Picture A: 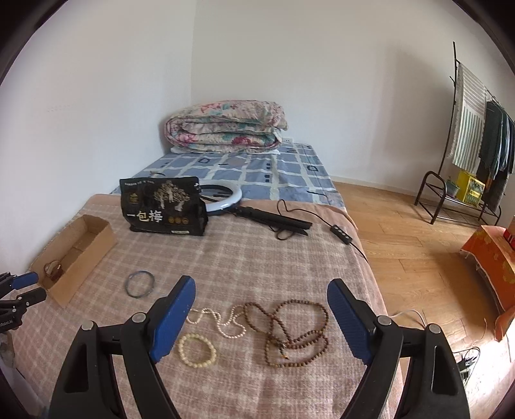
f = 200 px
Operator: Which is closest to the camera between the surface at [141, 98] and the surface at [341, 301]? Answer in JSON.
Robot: {"answer": "surface at [341, 301]"}
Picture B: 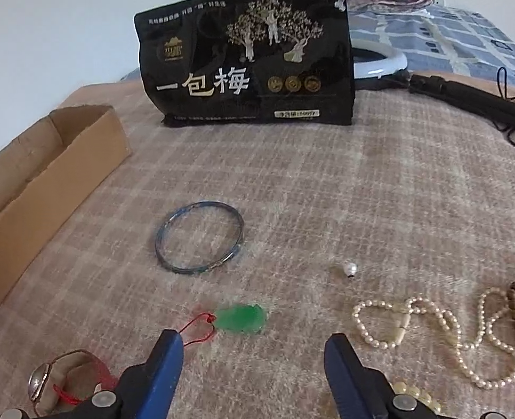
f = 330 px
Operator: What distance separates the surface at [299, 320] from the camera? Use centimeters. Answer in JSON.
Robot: {"answer_cm": 17.9}
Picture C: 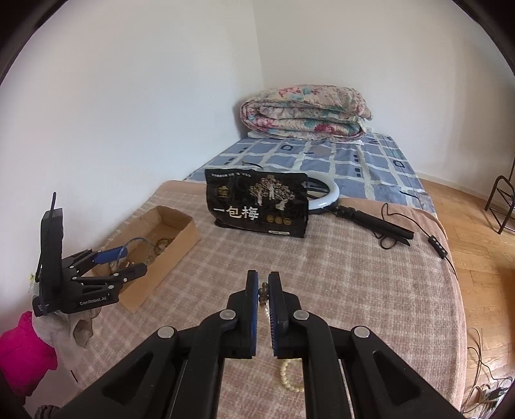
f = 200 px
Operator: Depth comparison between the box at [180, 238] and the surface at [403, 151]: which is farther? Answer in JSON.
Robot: {"answer": "surface at [403, 151]"}
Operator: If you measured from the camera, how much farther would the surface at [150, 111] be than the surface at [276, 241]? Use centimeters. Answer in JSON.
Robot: {"answer_cm": 12.6}
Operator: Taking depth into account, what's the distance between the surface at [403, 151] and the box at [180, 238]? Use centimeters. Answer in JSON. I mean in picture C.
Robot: {"answer_cm": 164.6}
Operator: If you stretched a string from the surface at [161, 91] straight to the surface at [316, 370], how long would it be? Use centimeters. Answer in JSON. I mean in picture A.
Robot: {"answer_cm": 144.9}
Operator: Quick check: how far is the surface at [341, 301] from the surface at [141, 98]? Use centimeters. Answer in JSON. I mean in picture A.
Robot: {"answer_cm": 121.1}
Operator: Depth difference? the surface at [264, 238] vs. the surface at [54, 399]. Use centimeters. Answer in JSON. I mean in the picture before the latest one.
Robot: {"answer_cm": 8.0}
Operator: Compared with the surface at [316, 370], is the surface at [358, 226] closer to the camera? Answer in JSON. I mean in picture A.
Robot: {"answer": false}
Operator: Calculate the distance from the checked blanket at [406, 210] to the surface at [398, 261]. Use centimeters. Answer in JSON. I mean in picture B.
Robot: {"answer_cm": 4.9}
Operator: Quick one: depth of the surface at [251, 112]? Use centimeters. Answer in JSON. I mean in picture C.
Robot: {"answer_cm": 103.5}
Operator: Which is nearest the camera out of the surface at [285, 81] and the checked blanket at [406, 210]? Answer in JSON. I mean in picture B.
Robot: {"answer": "checked blanket at [406, 210]"}
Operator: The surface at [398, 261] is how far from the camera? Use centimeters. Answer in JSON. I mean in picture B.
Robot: {"answer_cm": 19.5}
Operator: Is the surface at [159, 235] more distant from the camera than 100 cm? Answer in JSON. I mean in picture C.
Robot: {"answer": false}
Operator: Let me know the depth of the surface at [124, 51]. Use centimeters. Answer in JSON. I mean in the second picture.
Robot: {"answer_cm": 72.6}
